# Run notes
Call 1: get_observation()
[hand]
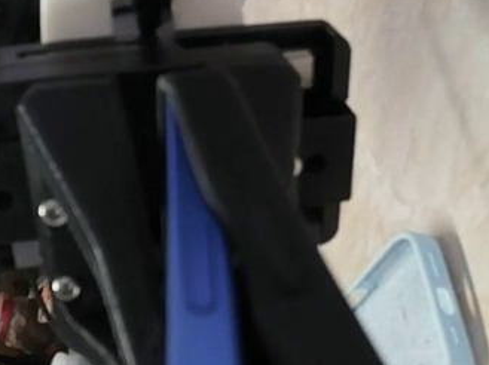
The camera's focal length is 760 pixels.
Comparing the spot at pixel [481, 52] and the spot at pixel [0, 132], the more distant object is the spot at pixel [481, 52].
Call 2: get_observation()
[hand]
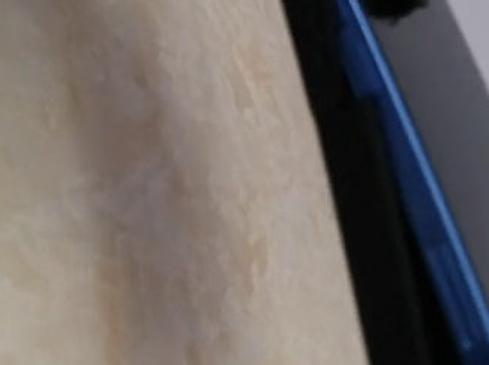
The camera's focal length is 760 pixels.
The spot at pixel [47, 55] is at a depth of 12 inches.
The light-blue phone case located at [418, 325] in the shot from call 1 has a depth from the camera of 11 inches.
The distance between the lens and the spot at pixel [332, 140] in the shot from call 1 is 8 inches.
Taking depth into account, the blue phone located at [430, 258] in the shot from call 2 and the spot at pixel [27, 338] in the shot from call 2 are 6 inches apart.
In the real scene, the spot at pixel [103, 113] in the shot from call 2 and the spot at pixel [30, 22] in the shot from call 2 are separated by 2 inches, point to point.
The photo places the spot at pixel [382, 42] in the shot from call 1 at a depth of 15 inches.
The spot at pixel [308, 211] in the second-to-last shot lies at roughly 8 inches from the camera.
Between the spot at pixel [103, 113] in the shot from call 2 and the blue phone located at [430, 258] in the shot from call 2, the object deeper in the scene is the spot at pixel [103, 113] in the shot from call 2.
